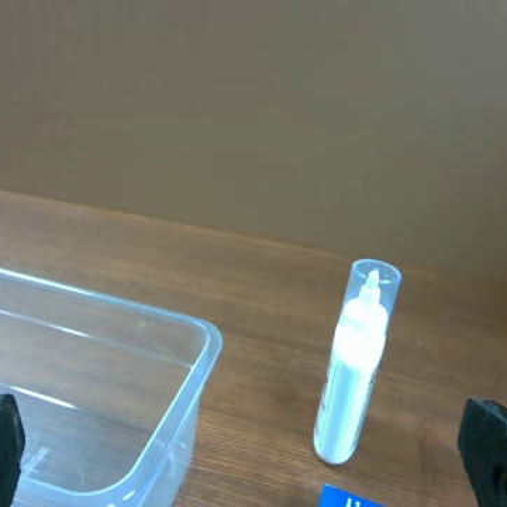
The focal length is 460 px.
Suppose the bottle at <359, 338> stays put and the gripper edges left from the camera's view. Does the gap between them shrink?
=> No
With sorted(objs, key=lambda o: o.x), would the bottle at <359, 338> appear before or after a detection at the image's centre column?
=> After
